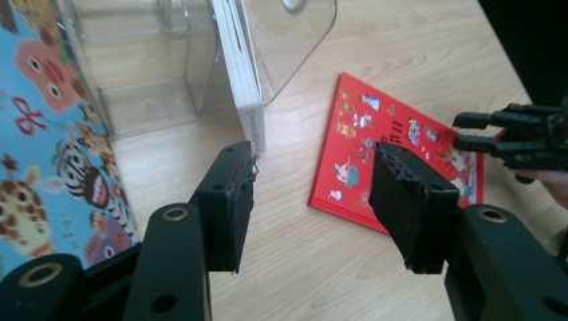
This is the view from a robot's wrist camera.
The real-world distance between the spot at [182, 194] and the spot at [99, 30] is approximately 7.0 inches.
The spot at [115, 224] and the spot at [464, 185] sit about 15.9 inches from each other.
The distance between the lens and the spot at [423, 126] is 15.3 inches.
